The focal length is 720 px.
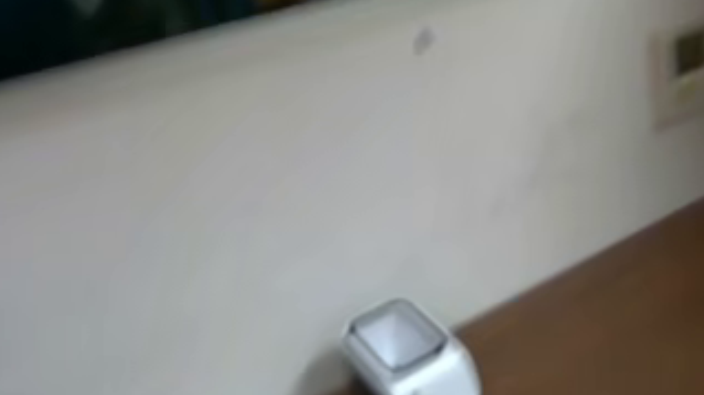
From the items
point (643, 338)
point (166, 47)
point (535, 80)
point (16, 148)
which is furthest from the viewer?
point (535, 80)

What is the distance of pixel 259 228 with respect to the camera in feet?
2.325

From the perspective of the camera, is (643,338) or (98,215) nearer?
(98,215)

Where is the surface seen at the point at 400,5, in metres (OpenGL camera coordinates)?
(0.051, 0.196, -0.735)

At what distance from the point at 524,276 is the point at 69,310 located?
518 mm

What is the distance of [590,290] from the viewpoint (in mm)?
841

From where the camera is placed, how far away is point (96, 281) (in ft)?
2.122

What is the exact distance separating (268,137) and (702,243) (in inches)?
22.50

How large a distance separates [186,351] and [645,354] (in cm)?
45.3

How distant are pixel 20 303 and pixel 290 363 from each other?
0.859 ft

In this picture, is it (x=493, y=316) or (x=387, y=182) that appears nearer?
(x=387, y=182)

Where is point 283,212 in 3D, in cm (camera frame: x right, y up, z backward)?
(-6.6, -1.5, -71.6)

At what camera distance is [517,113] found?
2.717ft

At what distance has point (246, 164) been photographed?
2.262 ft

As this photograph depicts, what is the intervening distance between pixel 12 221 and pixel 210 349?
0.703 feet

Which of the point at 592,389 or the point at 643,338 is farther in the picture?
the point at 643,338

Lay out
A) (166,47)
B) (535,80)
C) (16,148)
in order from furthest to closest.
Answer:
1. (535,80)
2. (166,47)
3. (16,148)

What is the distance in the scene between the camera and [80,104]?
61.5 cm

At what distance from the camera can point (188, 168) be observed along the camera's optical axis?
0.666m

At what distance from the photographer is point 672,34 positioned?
92.0 centimetres

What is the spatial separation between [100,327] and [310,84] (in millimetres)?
294

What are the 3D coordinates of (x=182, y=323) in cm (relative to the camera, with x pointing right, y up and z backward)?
(-15.8, -11.9, -68.9)

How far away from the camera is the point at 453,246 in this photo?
0.821 meters
